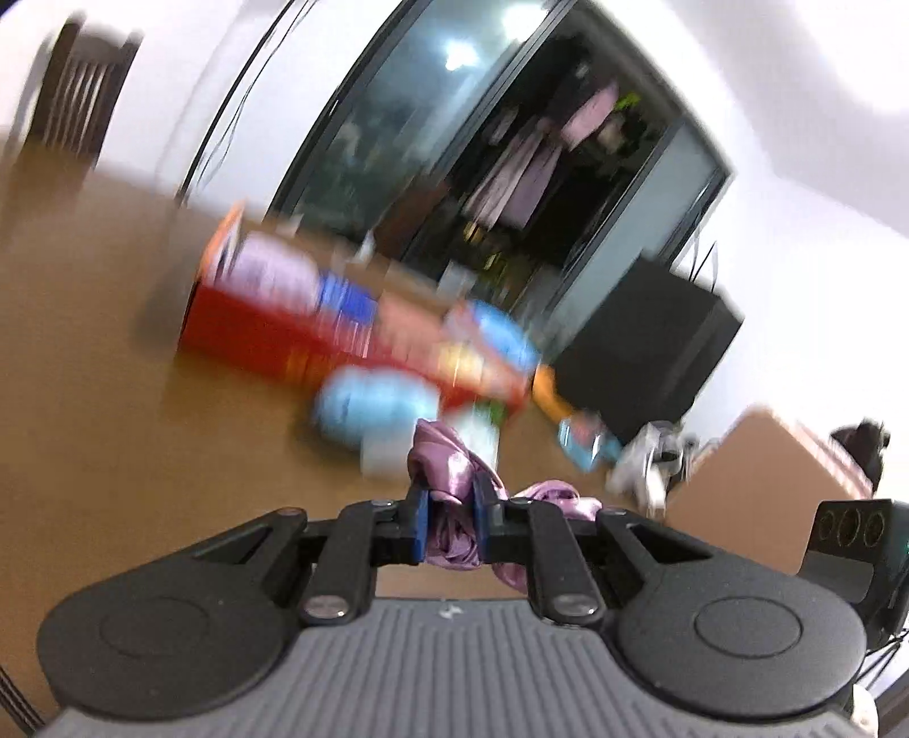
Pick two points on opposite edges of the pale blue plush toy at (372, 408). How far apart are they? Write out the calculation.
Actual span ≈ 8.9 cm
Opposite edges: (315, 403), (437, 415)
Span in pixels = √((437 - 315)² + (415 - 403)²) = 123 px
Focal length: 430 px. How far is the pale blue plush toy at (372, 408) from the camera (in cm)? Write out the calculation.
Depth = focal length · actual span / span in pixels = 430 · 8.9 / 123 = 31.1 cm
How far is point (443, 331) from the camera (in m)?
0.586
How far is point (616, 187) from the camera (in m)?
3.150
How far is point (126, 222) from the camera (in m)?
0.369
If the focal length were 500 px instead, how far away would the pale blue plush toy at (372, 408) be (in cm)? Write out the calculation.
Depth = focal length · actual span / span in pixels = 500 · 8.9 / 123 = 36.2 cm
